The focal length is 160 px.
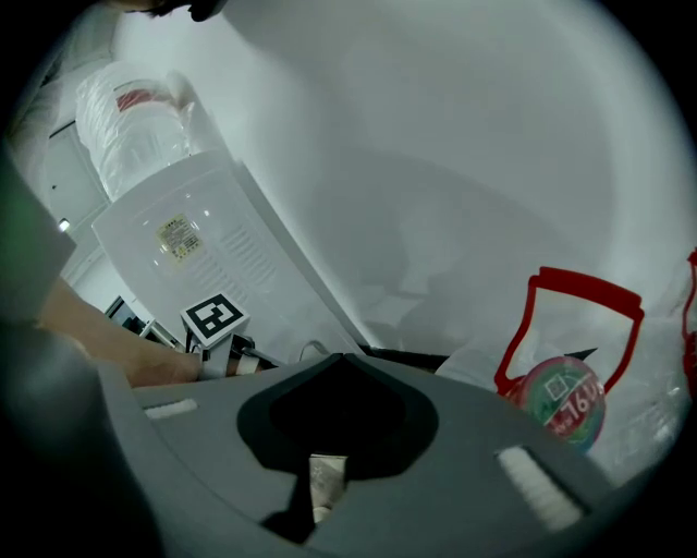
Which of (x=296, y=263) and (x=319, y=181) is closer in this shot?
(x=319, y=181)

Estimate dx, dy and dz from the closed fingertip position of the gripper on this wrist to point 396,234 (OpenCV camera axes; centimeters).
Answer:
(7.8, -11.7, 13.4)

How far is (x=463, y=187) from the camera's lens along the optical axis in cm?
15.5

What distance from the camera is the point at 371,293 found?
35.9 cm

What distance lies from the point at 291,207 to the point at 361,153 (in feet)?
0.561

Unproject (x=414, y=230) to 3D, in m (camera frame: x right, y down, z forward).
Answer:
(0.092, -0.067, 0.222)

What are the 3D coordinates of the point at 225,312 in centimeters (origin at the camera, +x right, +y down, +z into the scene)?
(-14.2, 4.1, 16.1)

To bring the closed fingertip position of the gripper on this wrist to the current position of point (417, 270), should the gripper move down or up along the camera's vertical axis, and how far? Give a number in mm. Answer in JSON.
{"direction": "up", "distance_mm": 63}

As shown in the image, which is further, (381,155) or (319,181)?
(319,181)

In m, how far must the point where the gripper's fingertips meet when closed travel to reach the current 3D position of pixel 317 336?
0.309

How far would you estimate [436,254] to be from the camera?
0.756 ft

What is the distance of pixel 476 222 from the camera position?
0.568 ft

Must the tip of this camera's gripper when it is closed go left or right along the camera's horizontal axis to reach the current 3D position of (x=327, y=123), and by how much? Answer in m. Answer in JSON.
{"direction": "left", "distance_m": 0.022}

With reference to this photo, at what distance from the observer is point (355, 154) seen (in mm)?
184

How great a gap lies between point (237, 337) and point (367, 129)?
27.6cm

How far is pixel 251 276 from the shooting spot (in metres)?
0.285

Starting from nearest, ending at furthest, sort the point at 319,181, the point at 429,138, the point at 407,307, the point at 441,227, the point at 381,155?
the point at 429,138
the point at 381,155
the point at 441,227
the point at 319,181
the point at 407,307

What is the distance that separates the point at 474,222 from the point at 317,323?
0.370 metres

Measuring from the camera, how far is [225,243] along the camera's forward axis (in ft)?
0.820

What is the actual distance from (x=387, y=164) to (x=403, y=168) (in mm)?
21

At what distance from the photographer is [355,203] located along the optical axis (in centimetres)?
23.4

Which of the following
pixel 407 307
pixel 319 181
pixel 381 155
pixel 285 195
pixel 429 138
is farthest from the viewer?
pixel 407 307

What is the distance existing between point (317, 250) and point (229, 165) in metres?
0.250

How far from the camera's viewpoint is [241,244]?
27.1 cm

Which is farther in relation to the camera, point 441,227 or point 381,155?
point 441,227

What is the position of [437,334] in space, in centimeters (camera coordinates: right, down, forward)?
(20.4, 13.3, 34.8)

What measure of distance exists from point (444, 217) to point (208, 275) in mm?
373
